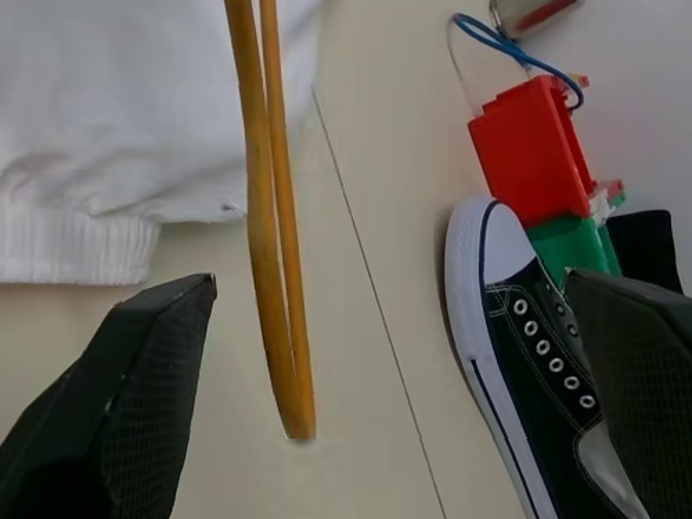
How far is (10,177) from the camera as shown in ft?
0.55

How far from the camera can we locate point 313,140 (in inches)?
12.33

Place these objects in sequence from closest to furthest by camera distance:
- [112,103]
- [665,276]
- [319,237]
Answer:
[112,103], [319,237], [665,276]

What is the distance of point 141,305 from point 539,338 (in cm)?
35.4

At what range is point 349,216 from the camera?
1.070 ft

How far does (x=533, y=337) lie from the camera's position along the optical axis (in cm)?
38.5

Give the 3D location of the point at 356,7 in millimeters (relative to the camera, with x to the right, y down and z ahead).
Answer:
(8, -178, 375)

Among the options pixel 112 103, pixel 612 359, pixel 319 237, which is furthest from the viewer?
pixel 319 237

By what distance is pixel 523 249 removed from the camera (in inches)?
15.42

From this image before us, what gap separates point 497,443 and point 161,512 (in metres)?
0.37

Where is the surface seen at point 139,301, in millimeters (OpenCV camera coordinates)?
(-31, 6, 80)

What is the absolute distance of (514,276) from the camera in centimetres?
37.8

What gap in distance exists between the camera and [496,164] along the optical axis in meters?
0.48

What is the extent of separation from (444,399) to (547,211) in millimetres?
197

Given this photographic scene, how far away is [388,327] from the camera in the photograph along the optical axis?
0.34 meters

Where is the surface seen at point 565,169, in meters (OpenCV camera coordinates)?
(0.180, -0.074, 0.443)

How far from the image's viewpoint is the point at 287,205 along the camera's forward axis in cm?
11.4

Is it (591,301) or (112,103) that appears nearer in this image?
(591,301)

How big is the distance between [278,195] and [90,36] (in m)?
0.14

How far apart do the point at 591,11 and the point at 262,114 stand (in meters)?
0.61

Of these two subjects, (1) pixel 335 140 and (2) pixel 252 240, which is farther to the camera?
(1) pixel 335 140

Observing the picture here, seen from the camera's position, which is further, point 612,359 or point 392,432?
point 392,432

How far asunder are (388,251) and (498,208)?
0.319 feet
